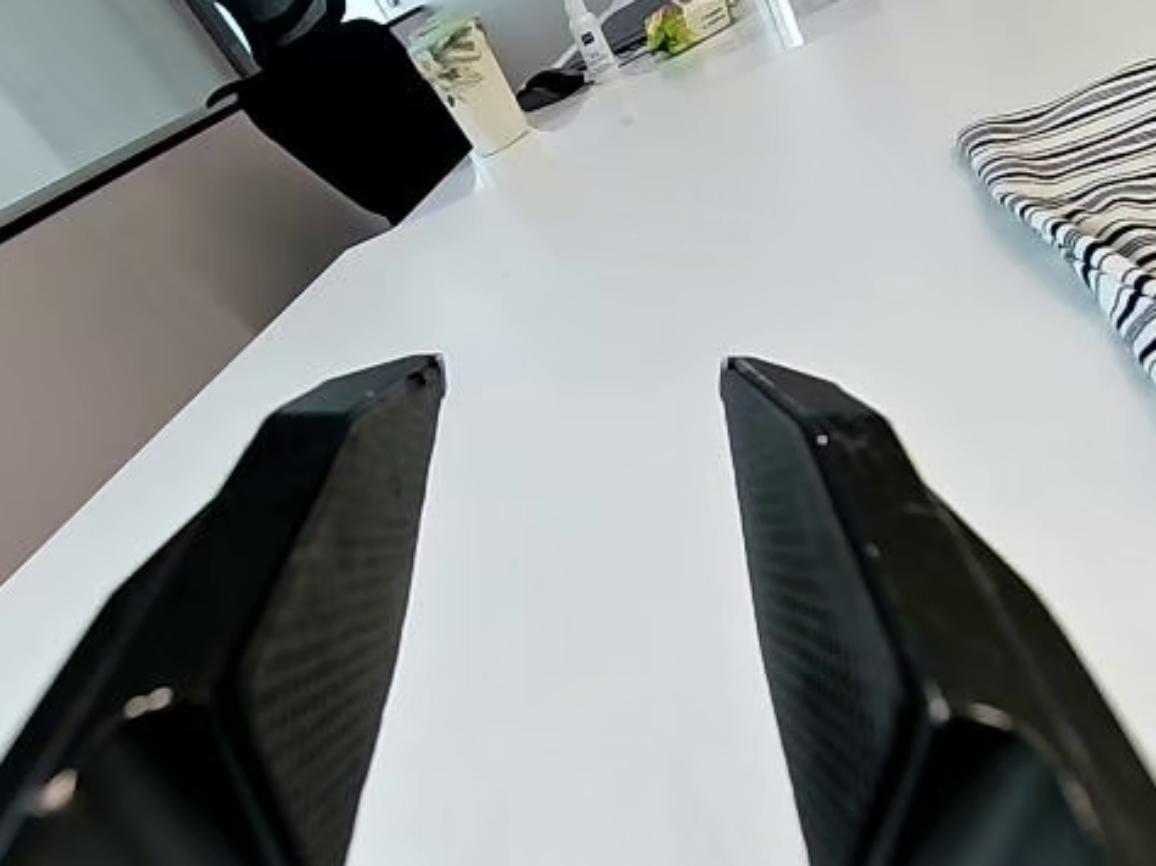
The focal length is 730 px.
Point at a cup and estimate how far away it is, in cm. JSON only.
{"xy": [458, 59], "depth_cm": 81.8}
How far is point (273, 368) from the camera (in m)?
0.671
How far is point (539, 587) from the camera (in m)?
0.261
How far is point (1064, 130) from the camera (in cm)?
31.6
